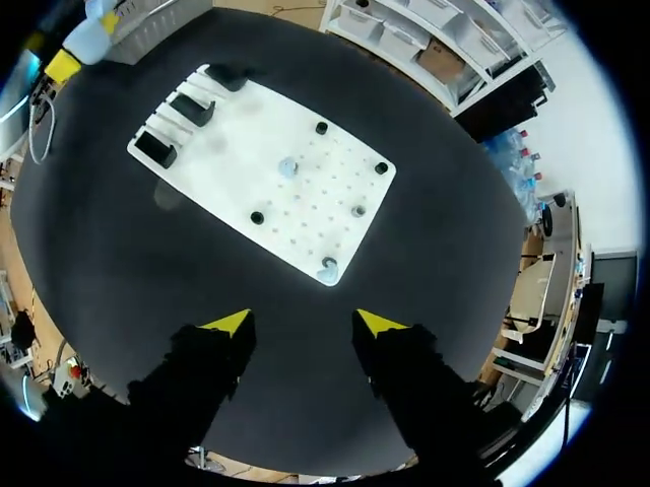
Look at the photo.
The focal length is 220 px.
Prompt: Could you estimate how far the stands @ x=191, y=109 is from the camera? A rough figure will do.
Response: 172 millimeters

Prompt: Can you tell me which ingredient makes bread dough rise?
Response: Yeast

Prompt: Depth to the board @ x=229, y=141, please. A rough figure will do.
Response: 199 millimeters

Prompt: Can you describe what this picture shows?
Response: A fisheye view shows a white board with small holes and black pieces on a dark table, with two yellow-tipped grippers in front of it and shelves in the background.

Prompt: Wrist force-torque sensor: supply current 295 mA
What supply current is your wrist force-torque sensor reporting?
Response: The sensor reports a supply current of 295 mA.

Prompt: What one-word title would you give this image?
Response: Workbench

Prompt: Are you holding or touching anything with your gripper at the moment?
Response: No, my yellow-tipped grippers are open and empty.

